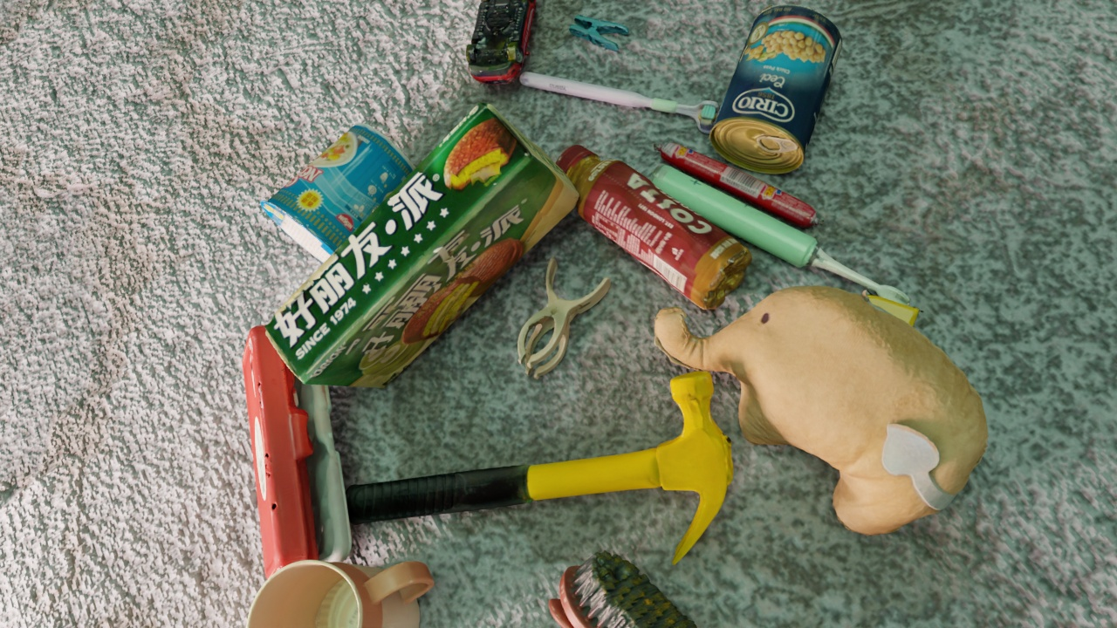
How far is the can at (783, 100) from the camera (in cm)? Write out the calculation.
Opposite edges: (804, 7), (749, 170)
Actual size ≈ 13.7 cm
Apparent size = √((804 - 749)² + (170 - 7)²) = 172 px
Focal length ≈ 800 px
Distance from the camera = focal length × actual size / apparent size = 800 × 13.7 / 172 = 63.7 cm
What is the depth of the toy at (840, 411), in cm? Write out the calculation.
Opposite edges: (668, 308), (911, 522)
Actual size ≈ 22.2 cm
Apparent size = √((911 - 668)² + (522 - 308)²) = 324 px
Distance from the camera = focal length × actual size / apparent size = 800 × 22.2 / 324 = 54.8 cm
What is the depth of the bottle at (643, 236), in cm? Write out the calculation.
Opposite edges: (557, 162), (737, 286)
Actual size ≈ 17.5 cm
Apparent size = √((737 - 557)² + (286 - 162)²) = 219 px
Distance from the camera = focal length × actual size / apparent size = 800 × 17.5 / 219 = 63.9 cm
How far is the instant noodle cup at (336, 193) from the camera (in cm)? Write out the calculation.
Opposite edges: (289, 236), (386, 138)
Actual size ≈ 12.1 cm
Apparent size = √((386 - 289)² + (236 - 138)²) = 138 px
Distance from the camera = focal length × actual size / apparent size = 800 × 12.1 / 138 = 70.1 cm
